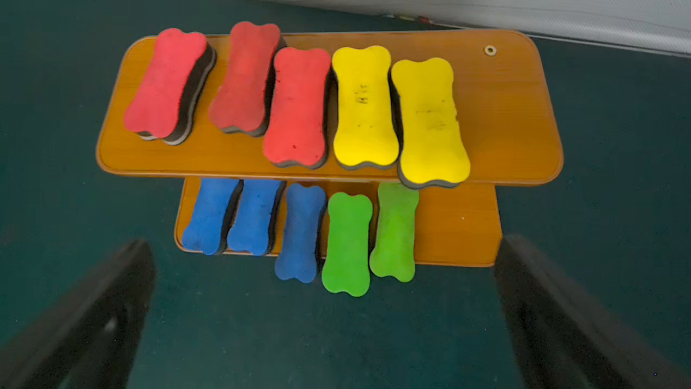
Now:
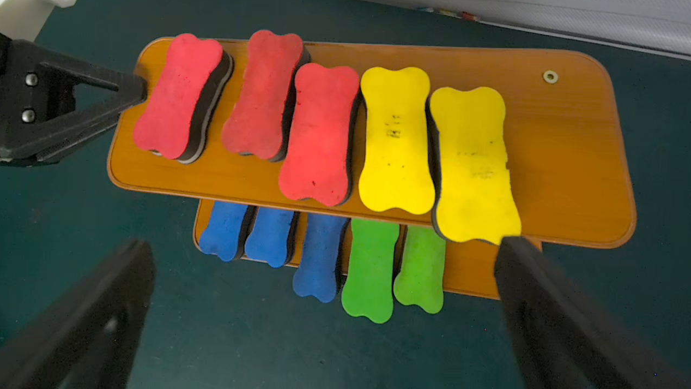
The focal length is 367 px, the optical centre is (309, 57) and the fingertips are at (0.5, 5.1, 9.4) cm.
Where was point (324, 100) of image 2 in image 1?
[300, 77]
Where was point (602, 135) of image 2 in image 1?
[534, 93]
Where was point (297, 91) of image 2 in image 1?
[276, 71]
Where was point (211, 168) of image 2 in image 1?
[198, 148]
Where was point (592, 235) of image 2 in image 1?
[528, 174]
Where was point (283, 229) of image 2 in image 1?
[264, 219]
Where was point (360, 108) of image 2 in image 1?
[332, 84]
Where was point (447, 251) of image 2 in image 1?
[416, 225]
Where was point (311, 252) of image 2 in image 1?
[292, 237]
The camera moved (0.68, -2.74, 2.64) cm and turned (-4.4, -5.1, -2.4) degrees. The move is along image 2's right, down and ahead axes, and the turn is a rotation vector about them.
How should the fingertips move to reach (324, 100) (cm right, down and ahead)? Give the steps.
Same point in image 1: (300, 77)
Lens distortion: small
Without the rotation = (300, 77) rotated by (4.4, 5.1, 2.4) degrees = (332, 49)
Shift in y = 49 - 100 = -51 px
Pixels from centre = 49 - 57 = -8 px
Depth = (focal length * move down - pixels from centre * move ahead) / shift = (367 * (-2.74) - (-8) * 2.64) / (-51) = (-1005.58 - (-21.12)) / (-51) = -984.46 / (-51) = 19.3 cm
Right of the camera: about 0.8 cm
Down from the camera: about 2.1 cm
From the fingertips = (right, down, depth) - fingertips = (0.8, 2.1, 19.3) - (0.5, 5.1, 9.4) = (0.3, -3.0, 9.9) cm
Would closing now pinch that exact spot? no
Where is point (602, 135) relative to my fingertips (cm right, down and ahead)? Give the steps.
Same point in image 1: (534, 93)
Lens distortion: small
Without the rotation = (534, 93) rotated by (4.4, 5.1, 2.4) degrees = (579, 77)
Shift in y = 77 - 135 = -58 px
Pixels from centre = 77 - 57 = 20 px
Depth = (focal length * move down - pixels from centre * move ahead) / shift = (367 * (-2.74) - 20 * 2.64) / (-58) = (-1005.58 - 52.8) / (-58) = -1058.38 / (-58) = 18.2 cm
Right of the camera: about 14.6 cm
Down from the camera: about 3.6 cm
From the fingertips = (right, down, depth) - fingertips = (14.6, 3.6, 18.2) - (0.5, 5.1, 9.4) = (14.1, -1.5, 8.8) cm
Would closing now pinch that exact spot? no
